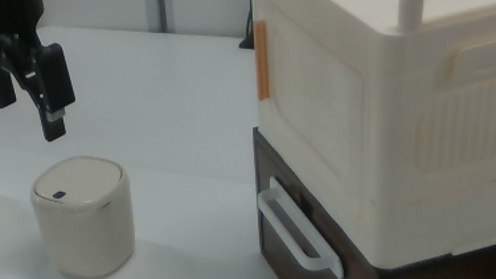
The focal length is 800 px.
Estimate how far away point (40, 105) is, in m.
0.753
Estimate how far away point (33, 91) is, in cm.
75.1
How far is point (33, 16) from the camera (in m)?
0.725
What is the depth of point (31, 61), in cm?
75.3
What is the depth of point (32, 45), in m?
0.731
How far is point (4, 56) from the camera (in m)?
0.744
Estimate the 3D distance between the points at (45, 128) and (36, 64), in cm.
7.8
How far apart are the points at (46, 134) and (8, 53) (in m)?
0.085
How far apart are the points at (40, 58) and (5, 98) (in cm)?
14.4
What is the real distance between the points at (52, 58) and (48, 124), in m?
0.078
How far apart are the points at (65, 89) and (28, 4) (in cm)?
8.2
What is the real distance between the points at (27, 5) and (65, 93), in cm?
8.5
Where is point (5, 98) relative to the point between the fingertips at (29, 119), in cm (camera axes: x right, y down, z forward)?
-2.8, -2.5, 2.3
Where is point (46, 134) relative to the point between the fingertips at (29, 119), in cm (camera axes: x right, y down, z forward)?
2.2, 1.9, -4.2
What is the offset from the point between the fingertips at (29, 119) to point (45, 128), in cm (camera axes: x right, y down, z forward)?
2.2, 1.4, -4.6
